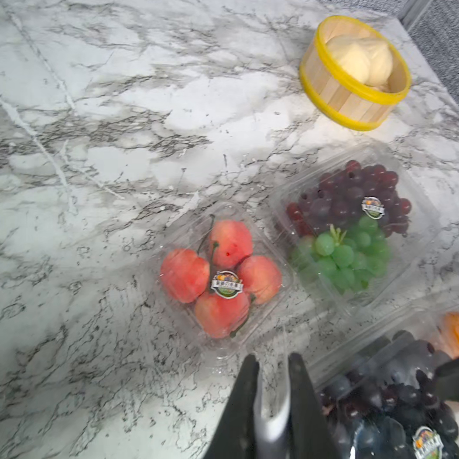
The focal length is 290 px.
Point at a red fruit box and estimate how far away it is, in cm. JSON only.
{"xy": [224, 276], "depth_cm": 23.1}
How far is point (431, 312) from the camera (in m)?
0.334
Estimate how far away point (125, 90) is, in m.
0.319
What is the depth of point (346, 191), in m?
0.286
